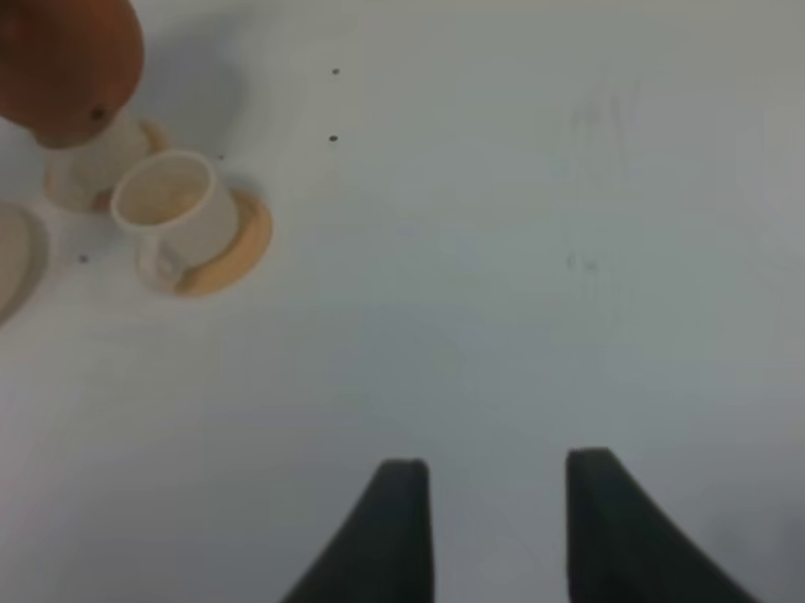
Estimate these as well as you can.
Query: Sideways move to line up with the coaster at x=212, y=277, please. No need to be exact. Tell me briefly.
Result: 0.13 meters left, approximately.
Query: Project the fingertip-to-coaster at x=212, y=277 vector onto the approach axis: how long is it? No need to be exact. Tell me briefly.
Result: Roughly 0.34 meters.
